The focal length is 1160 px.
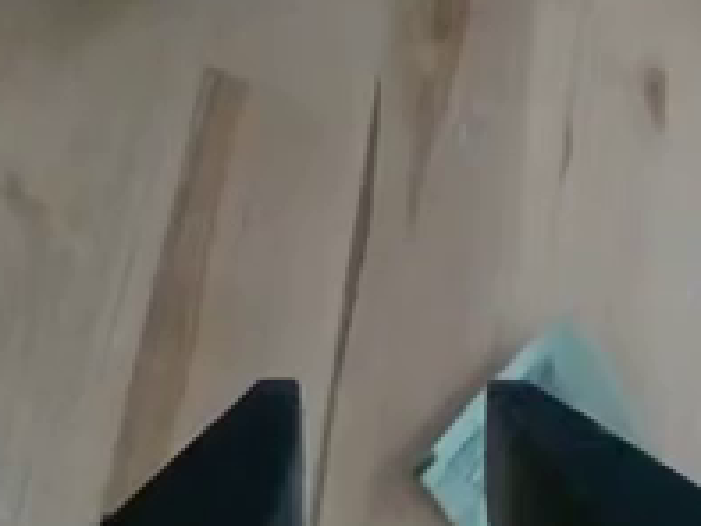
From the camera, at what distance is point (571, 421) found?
0.097 metres

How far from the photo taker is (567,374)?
0.914ft

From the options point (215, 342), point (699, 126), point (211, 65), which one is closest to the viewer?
point (215, 342)

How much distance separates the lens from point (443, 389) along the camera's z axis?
26.9 cm

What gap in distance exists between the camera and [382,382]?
10.37 inches

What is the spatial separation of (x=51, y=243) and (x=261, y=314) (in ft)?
0.159

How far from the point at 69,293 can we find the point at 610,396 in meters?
0.130

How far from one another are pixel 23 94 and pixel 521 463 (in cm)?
19.4

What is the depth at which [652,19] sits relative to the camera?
346 mm

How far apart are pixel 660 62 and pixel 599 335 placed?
0.095m

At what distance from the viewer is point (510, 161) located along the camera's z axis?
30.4 centimetres

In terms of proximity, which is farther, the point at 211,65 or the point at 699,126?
the point at 699,126

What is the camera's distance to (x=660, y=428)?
289 mm

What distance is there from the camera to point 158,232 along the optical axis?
0.841 ft

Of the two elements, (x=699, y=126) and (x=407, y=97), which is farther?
(x=699, y=126)

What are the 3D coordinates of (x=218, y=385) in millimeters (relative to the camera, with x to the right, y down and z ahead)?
(-28, 26, 248)

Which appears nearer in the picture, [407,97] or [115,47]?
[115,47]

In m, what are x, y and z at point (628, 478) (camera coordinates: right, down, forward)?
(0.020, 0.015, 0.084)

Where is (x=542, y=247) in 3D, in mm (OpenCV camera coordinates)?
(48, -4, 297)

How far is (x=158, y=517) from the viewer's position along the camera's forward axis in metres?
0.076

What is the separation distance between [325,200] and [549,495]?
19.4cm

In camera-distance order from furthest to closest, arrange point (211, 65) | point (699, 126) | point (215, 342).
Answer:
point (699, 126)
point (211, 65)
point (215, 342)

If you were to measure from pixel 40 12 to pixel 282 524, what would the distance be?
212mm
